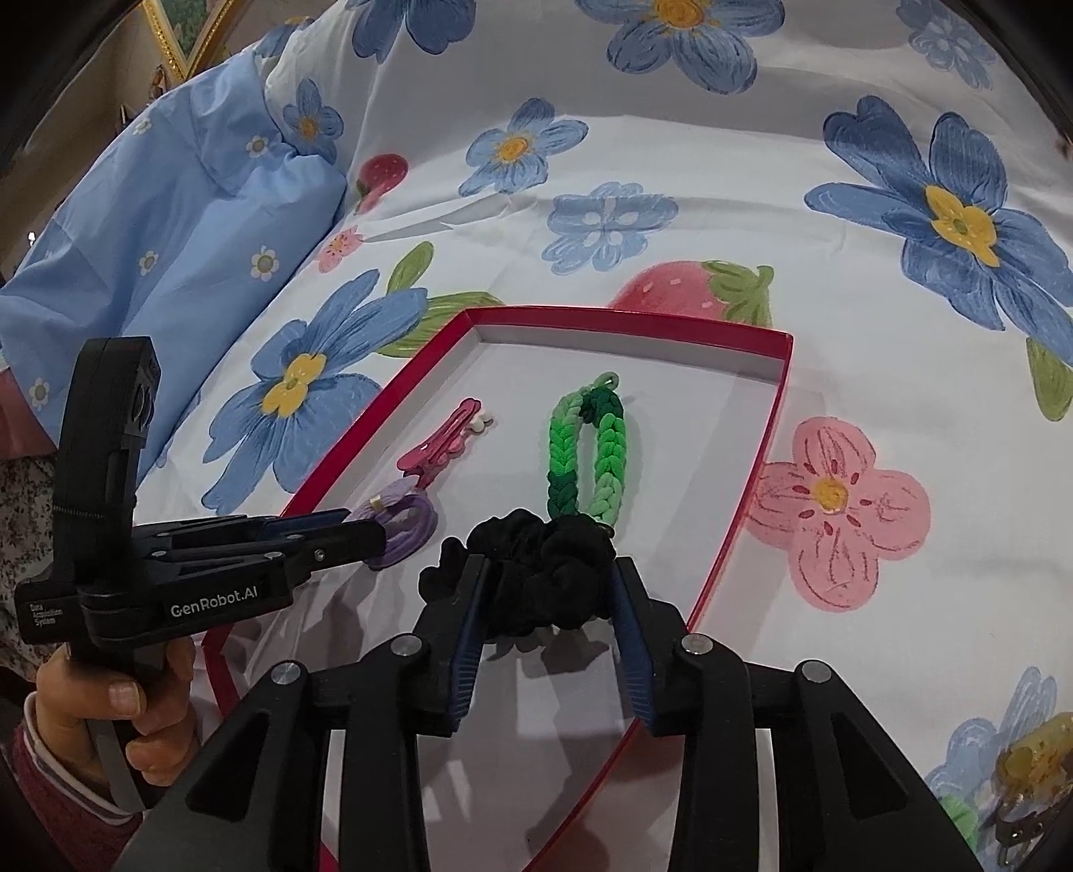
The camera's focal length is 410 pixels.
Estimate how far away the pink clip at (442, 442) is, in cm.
22.2
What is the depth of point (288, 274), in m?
0.471
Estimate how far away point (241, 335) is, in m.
0.442
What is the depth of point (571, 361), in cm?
22.9
